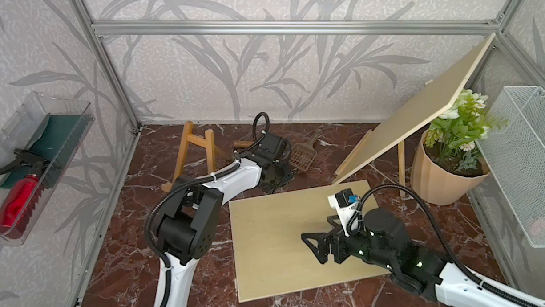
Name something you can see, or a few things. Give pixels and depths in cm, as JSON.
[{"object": "beige ribbed flower pot", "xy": [430, 183], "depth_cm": 93.2}, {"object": "green white-flowered plant", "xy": [459, 132], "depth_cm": 84.0}]
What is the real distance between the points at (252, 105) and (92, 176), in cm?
57.5
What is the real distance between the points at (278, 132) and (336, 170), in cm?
30.7
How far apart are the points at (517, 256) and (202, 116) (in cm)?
110.6
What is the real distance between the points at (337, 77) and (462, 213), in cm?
58.2
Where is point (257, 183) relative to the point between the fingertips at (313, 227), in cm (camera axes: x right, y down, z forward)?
-13.2, -10.5, -2.2
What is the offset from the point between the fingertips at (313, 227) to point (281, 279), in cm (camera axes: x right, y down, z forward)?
-7.4, 15.6, 8.6
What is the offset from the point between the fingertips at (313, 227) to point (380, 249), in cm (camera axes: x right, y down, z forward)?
10.6, 0.5, -16.2
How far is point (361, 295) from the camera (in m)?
0.843
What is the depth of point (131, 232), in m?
0.955
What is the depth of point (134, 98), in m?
1.174
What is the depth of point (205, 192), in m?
0.592
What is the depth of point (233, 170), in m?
0.666
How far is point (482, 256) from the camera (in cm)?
90.7
